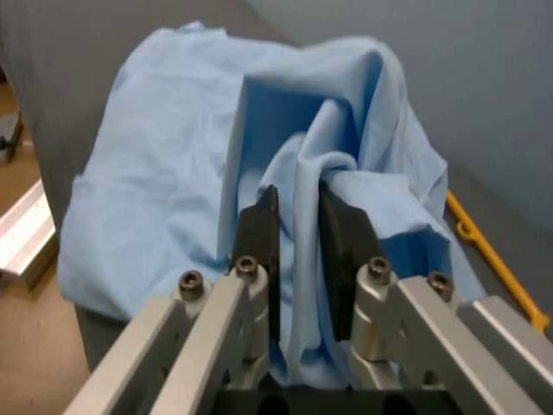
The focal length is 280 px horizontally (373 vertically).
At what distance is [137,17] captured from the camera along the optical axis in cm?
59.3
